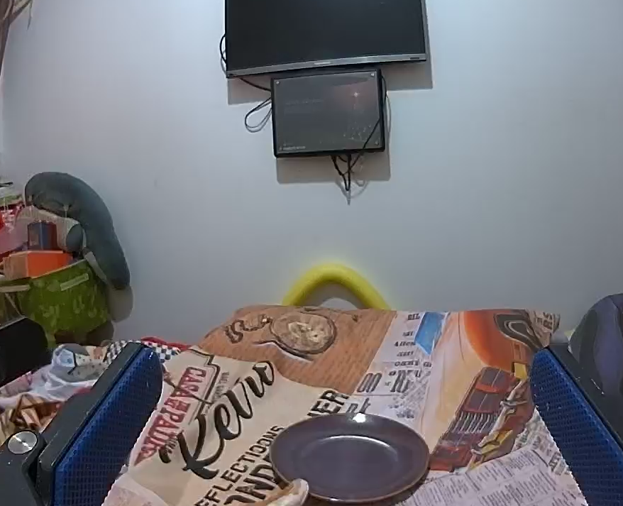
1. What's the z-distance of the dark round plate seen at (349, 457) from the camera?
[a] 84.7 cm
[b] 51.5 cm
b
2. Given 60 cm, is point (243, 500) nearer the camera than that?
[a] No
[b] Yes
b
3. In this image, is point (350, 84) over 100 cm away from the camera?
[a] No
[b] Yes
b
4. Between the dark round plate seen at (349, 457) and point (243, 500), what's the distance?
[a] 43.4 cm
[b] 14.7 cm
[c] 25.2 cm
b
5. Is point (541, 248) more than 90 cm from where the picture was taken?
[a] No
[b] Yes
b
